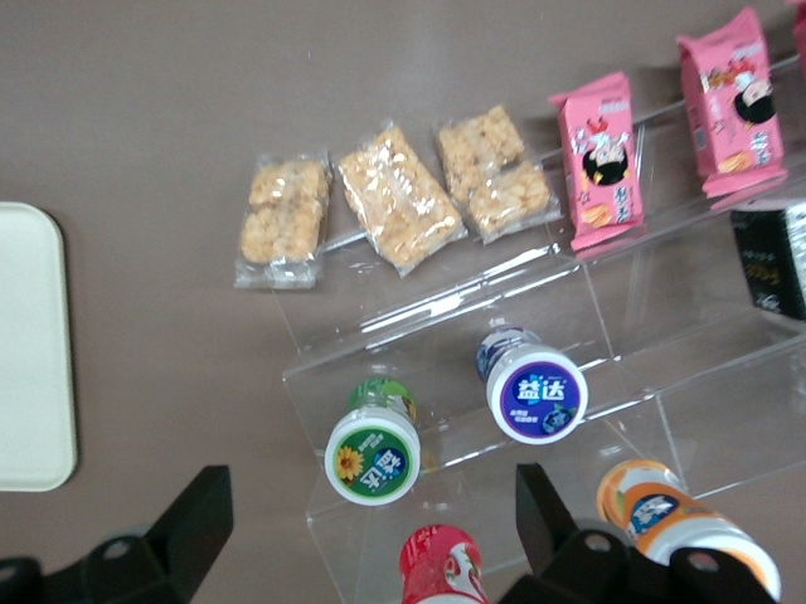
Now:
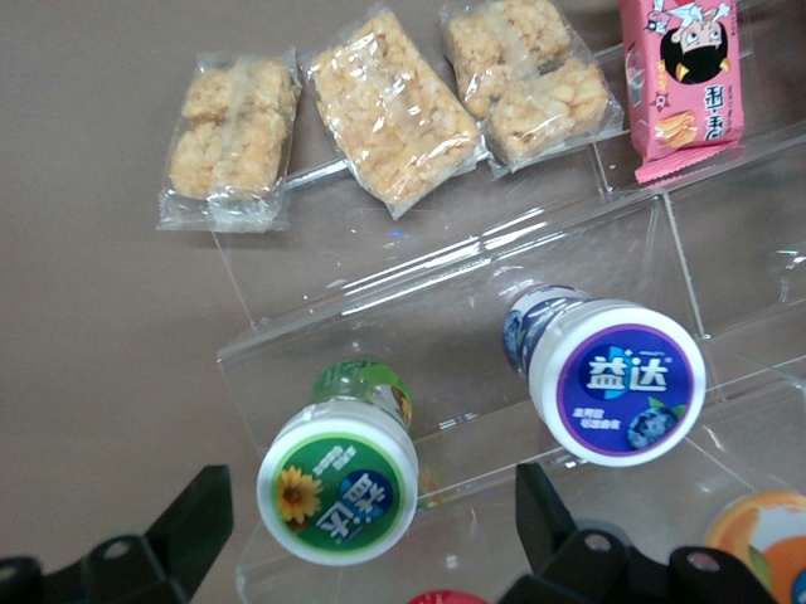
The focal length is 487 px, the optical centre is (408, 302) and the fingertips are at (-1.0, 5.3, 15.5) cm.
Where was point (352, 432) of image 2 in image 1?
[381, 426]
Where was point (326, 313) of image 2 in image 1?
[355, 347]
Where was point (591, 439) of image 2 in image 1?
[521, 428]
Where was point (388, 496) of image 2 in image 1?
[402, 463]
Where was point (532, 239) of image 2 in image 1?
[497, 293]
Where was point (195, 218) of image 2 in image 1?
[260, 278]
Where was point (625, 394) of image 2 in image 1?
[540, 402]
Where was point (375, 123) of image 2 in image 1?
[387, 208]
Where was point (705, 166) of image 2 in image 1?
[619, 239]
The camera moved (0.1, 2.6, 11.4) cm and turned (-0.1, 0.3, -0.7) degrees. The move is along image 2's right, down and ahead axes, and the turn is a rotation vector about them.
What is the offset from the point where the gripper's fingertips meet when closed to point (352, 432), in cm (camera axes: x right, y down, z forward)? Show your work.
Match in image 1: (381, 426)
Lens distortion: small
Without the rotation = (381, 426) rotated by (0.1, -0.3, 0.7) degrees = (377, 425)
Parallax in x = 377 - 352 = 25 px
Pixels from centre = 377 - 408 = -31 px
Depth = (focal length × move right - pixels from centre × move ahead) / parallax = (487 × 0.1 - (-31) × 11.4) / 25 = (48.7 - (-353.4)) / 25 = 402.1 / 25 = 16.1 cm
Right of the camera = (x - centre x) × depth / focal length = (352 - 408) × 16.1 / 487 = -1.9 cm
Down from the camera = (y - centre y) × depth / focal length = (432 - 302) × 16.1 / 487 = 4.3 cm
Offset = (right, down, depth) - fingertips = (-1.9, 4.3, 16.1) - (-1.0, 5.3, 15.5) = (-0.9, -1.0, 0.6) cm
Is that point where the fingertips would close? maybe
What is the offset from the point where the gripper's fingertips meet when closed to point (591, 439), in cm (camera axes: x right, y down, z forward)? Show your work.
Match in image 1: (521, 428)
Lens distortion: small
Without the rotation = (521, 428) rotated by (0.1, -0.3, 0.7) degrees = (517, 428)
Parallax in x = 517 - 591 = -74 px
Pixels from centre = 517 - 408 = 109 px
Depth = (focal length × move right - pixels from centre × move ahead) / parallax = (487 × 0.1 - 109 × 11.4) / (-74) = (48.7 - 1242.6) / (-74) = -1193.9 / (-74) = 16.1 cm
Right of the camera = (x - centre x) × depth / focal length = (591 - 408) × 16.1 / 487 = 6.0 cm
Down from the camera = (y - centre y) × depth / focal length = (439 - 302) × 16.1 / 487 = 4.5 cm
Offset = (right, down, depth) - fingertips = (6.0, 4.5, 16.1) - (-1.0, 5.3, 15.5) = (7.0, -0.8, 0.6) cm
Is that point where the fingertips would close? no
